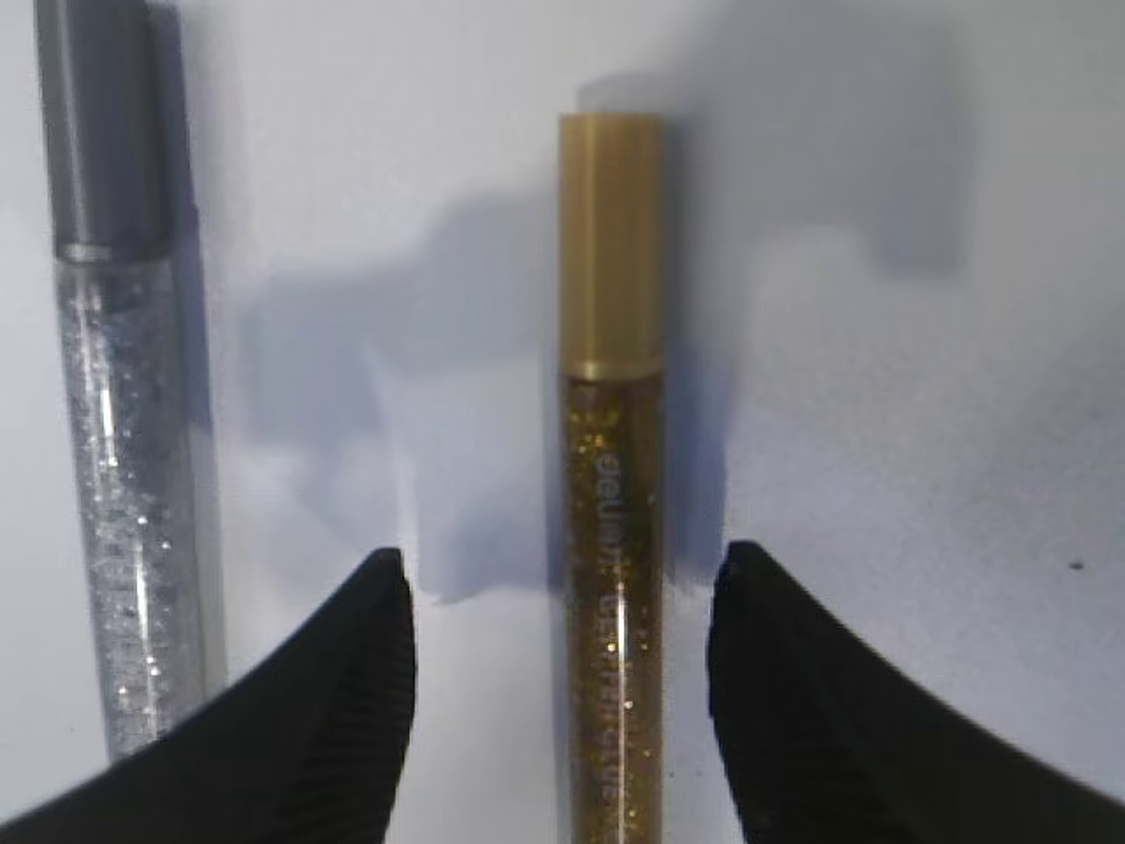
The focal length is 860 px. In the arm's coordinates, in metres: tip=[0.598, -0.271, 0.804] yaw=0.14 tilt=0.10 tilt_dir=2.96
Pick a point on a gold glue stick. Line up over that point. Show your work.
Gold glue stick: at (612, 528)
Where the gripper would land: (557, 569)
Offset right in the image ≈ 0.007 m
Offset up in the image ≈ 0.009 m
Image right, in the arm's axes = (cos(yaw), sin(yaw)) = (cos(0.14), sin(0.14)) = (0.990, 0.140)
Image up, in the arm's axes = (-sin(yaw), cos(yaw)) = (-0.140, 0.990)
Move = offset right * image right + offset up * image up = 0.007 * (0.990, 0.140) + 0.009 * (-0.140, 0.990) = (0.006, 0.010) m
Target = tip + move = (0.598, -0.271) + (0.006, 0.010) = (0.604, -0.261) m
Distance to move = sqrt(0.006^2 + 0.010^2) = 0.012 m
Lined up to begin with (within 0.02 m)? 0.012 < 0.02, so yes
